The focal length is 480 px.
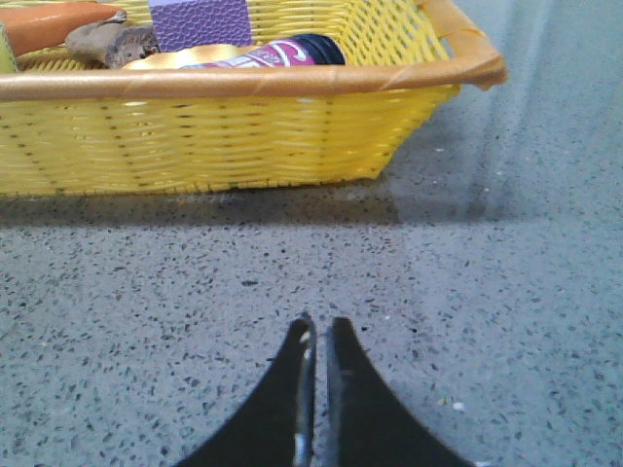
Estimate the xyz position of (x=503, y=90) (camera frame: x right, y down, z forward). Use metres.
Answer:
(0.131, -0.092, 0.334)

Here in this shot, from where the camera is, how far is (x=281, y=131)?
184 millimetres

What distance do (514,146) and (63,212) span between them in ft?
0.781

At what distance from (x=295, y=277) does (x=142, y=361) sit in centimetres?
6.3

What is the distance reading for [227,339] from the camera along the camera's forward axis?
6.53 inches

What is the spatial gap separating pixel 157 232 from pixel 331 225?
0.256 feet

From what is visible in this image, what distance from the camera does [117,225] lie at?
0.217 meters

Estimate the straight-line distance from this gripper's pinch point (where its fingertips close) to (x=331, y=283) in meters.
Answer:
0.070

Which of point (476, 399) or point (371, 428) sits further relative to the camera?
point (476, 399)

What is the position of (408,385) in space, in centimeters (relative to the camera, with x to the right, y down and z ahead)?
(2.9, 5.1, 15.1)

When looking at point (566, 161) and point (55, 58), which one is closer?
point (566, 161)

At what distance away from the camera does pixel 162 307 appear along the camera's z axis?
0.177 metres

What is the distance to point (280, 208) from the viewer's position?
0.227 meters

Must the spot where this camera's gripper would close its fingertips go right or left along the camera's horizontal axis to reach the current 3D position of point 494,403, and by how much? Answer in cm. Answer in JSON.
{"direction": "right", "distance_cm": 5.4}

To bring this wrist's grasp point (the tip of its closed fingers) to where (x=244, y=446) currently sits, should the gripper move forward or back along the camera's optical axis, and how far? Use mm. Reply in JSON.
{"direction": "back", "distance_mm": 50}

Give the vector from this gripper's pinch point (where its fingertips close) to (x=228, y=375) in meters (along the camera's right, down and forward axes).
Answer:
(-0.029, 0.017, 0.037)

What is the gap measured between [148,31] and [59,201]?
6.17 inches

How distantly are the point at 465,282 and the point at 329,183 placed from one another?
8.8 centimetres

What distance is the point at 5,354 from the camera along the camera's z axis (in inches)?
6.38

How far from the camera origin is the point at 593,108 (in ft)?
1.020

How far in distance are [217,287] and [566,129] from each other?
8.99 inches

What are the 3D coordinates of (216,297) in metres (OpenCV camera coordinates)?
(-0.037, 0.028, 0.181)

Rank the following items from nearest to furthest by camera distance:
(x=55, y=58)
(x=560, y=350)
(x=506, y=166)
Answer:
(x=560, y=350), (x=506, y=166), (x=55, y=58)

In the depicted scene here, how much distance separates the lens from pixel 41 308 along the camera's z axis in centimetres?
17.8

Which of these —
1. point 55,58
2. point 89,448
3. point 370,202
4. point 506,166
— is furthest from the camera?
point 55,58

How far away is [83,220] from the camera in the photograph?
220 mm

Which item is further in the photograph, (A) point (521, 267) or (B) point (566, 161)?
(B) point (566, 161)
